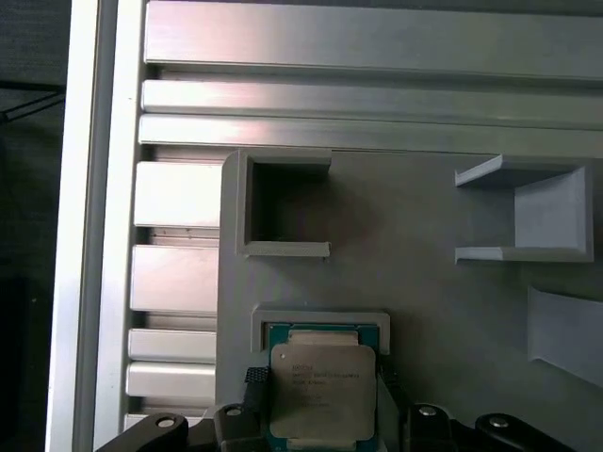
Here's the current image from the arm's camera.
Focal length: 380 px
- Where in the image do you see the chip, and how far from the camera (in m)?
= (323, 395), 0.15 meters
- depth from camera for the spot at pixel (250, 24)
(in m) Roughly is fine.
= 0.18
